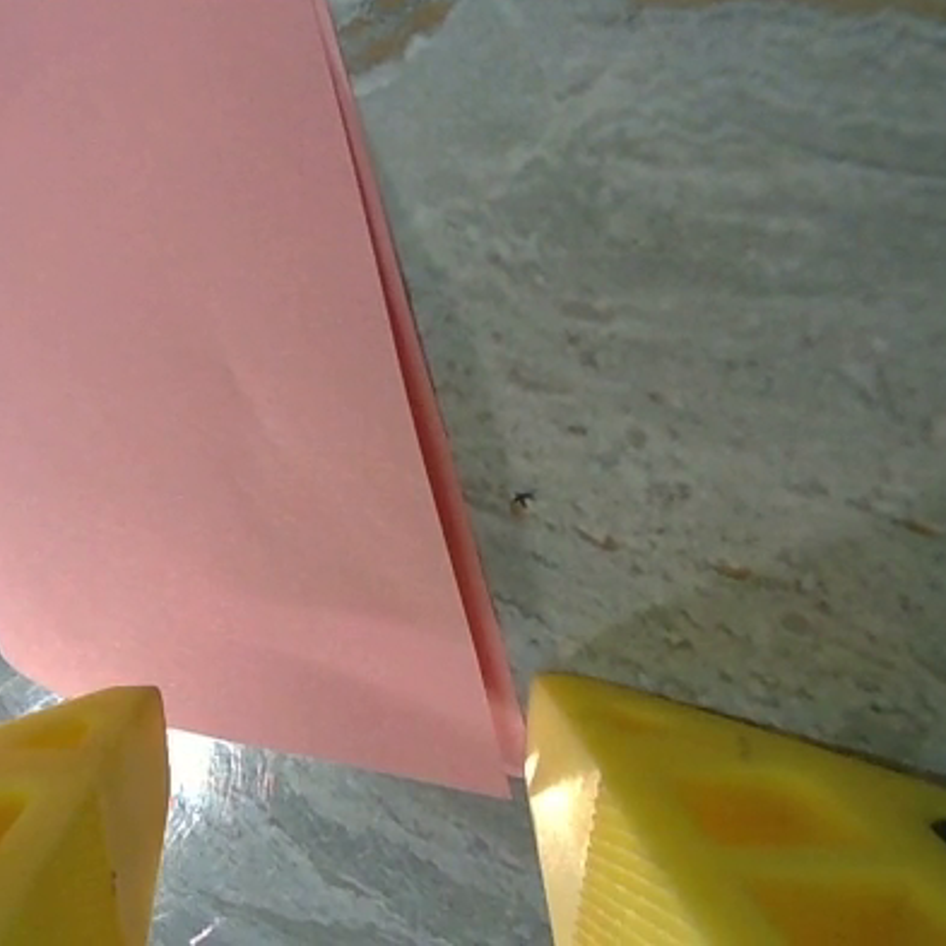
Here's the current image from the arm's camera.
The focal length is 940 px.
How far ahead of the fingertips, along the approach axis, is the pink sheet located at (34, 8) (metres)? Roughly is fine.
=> around 0.03 metres
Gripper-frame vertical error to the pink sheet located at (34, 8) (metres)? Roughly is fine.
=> up 0.06 metres
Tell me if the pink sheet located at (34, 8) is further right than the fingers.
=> no
